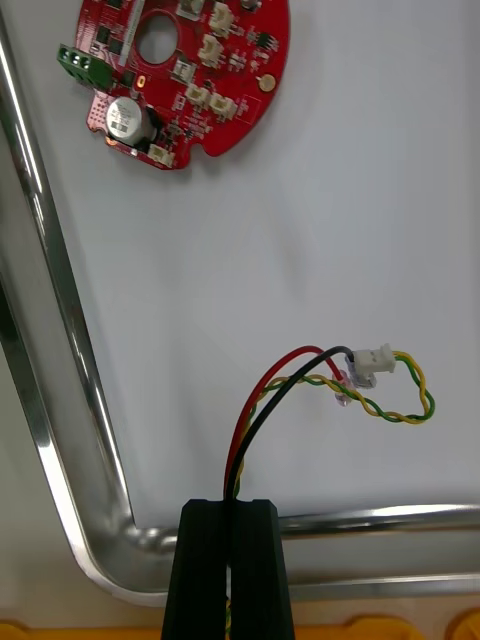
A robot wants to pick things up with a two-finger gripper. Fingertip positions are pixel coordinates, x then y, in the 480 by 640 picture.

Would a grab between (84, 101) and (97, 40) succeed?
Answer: Yes

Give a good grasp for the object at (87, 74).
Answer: [[84, 114], [97, 27]]

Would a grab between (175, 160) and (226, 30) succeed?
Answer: No

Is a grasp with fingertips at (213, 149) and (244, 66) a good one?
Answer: Yes

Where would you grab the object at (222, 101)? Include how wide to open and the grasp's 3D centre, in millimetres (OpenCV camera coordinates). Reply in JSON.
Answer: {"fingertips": [[151, 67], [275, 143]], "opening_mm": 60, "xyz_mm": [-8, -85, 154]}

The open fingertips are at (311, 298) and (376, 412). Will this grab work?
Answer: Yes

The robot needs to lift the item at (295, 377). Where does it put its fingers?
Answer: [[311, 313], [366, 401]]

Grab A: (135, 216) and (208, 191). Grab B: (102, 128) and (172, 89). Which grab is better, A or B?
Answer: B

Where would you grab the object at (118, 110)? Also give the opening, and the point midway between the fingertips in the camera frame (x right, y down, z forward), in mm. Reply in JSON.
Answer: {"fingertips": [[132, 177], [171, 85]], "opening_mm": 39, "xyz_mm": [-33, -76, 161]}

